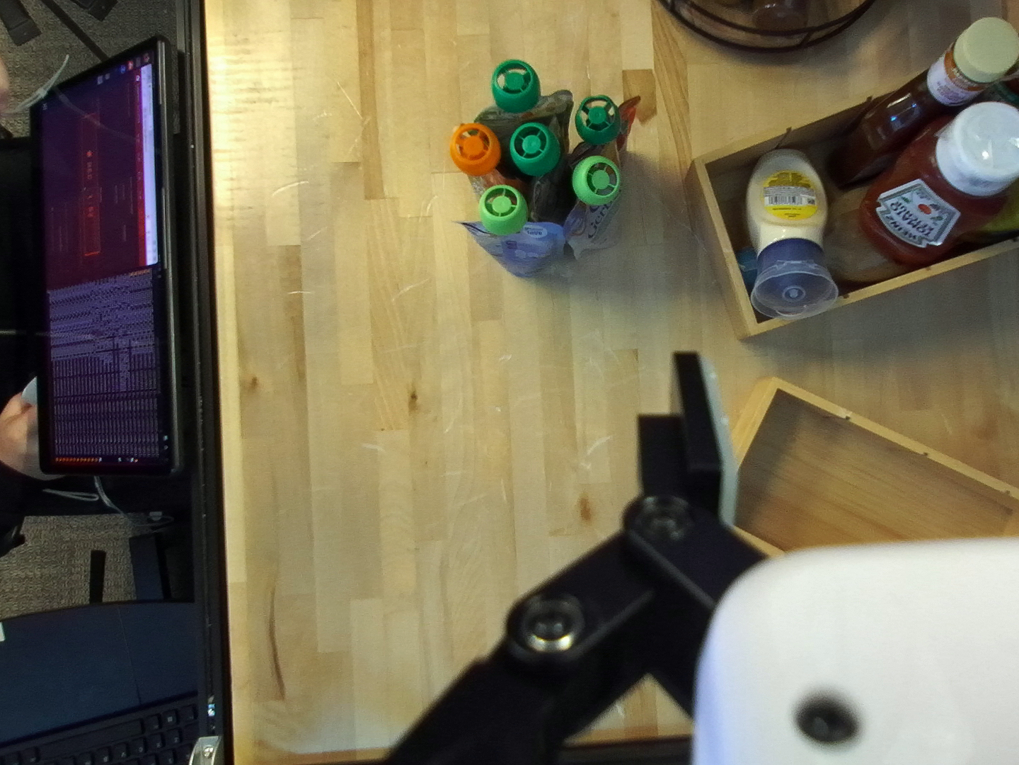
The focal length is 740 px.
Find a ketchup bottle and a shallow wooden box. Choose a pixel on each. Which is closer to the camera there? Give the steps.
Ketchup bottle: at (932, 200), depth ≈ 50.1 cm
Shallow wooden box: at (720, 171), depth ≈ 60.8 cm
Compare the depths: 50.1 < 60.8
Closer: ketchup bottle
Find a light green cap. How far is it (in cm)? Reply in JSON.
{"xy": [502, 208], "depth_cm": 48.9}
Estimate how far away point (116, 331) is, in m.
0.640
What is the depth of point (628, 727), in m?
0.631
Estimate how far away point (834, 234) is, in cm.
59.7
